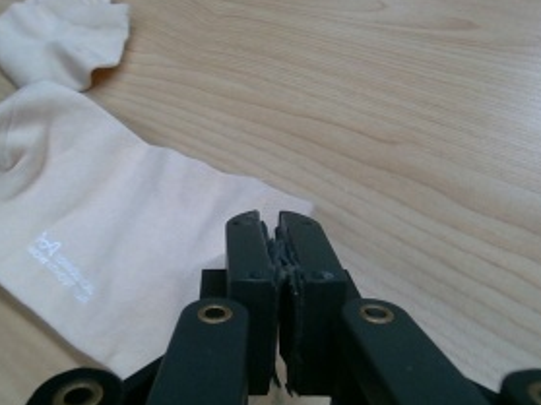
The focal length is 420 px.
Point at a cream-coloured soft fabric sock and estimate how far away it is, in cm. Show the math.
Position in the image: (86, 214)
Edge pixels: (29, 306), (161, 148)
Span in pixels = √((161 - 29)² + (306 - 148)²) = 206 px
Physical span ≈ 8.3 cm
Distance = focal length × physical span / span in pixels = 420 × 8.3 / 206 = 16.9 cm
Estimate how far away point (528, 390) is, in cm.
5.7
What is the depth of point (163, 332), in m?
0.138
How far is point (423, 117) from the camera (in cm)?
19.3
